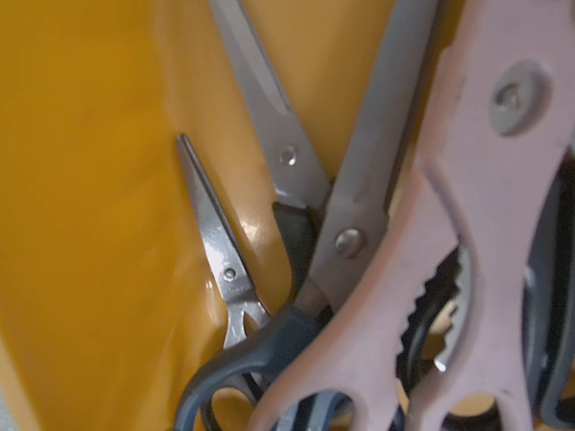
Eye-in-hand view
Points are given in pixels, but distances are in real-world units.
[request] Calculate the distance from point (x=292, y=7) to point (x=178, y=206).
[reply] Approximately 5.5 centimeters
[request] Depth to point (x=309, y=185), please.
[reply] Approximately 10.3 centimeters
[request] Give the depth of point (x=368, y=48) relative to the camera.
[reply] Approximately 9.3 centimeters
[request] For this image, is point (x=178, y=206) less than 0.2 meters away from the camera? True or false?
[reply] True
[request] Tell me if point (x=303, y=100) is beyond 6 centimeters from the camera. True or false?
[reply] True
